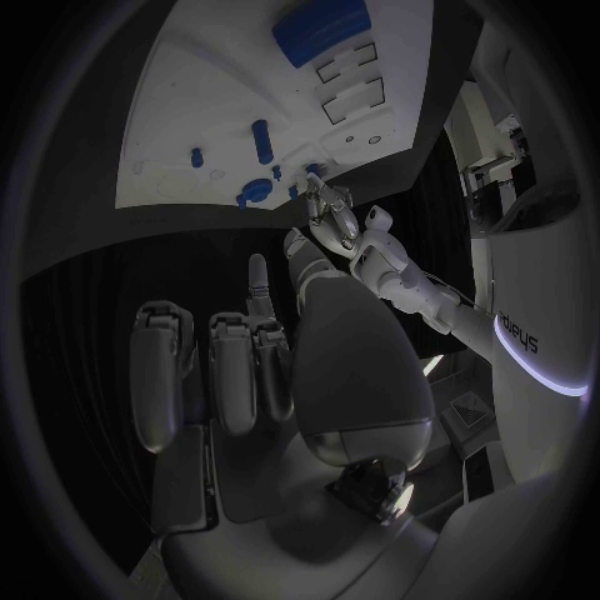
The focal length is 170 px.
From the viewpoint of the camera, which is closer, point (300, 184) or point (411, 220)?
point (300, 184)

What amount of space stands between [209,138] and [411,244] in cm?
128.2

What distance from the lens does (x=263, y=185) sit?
283mm

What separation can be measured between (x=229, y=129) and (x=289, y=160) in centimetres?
13.1

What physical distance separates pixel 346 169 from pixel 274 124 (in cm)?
24.1

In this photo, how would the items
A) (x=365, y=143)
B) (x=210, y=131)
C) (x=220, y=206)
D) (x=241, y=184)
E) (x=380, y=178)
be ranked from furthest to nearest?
(x=380, y=178), (x=220, y=206), (x=241, y=184), (x=365, y=143), (x=210, y=131)

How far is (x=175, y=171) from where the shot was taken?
0.523 ft

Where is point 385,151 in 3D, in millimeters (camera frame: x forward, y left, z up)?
(260, -180, 240)

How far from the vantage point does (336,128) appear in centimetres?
18.9

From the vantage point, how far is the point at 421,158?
0.293 m

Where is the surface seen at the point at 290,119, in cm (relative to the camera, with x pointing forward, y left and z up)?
(15.0, 0.7, 16.6)

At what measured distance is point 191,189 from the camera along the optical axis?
216 millimetres

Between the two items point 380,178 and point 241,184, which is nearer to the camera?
point 241,184

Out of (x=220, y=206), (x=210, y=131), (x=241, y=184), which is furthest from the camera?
(x=220, y=206)

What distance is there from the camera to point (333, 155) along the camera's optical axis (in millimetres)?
250

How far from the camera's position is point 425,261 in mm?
999

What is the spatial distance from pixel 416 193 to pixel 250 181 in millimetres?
1263

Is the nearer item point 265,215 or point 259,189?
point 259,189

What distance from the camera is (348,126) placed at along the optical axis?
0.183m

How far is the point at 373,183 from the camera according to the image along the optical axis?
1.477 feet

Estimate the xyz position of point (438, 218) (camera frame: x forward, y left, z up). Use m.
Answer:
(0.933, -1.061, 0.488)

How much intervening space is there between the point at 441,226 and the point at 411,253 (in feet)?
1.102

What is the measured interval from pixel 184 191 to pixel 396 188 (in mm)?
693
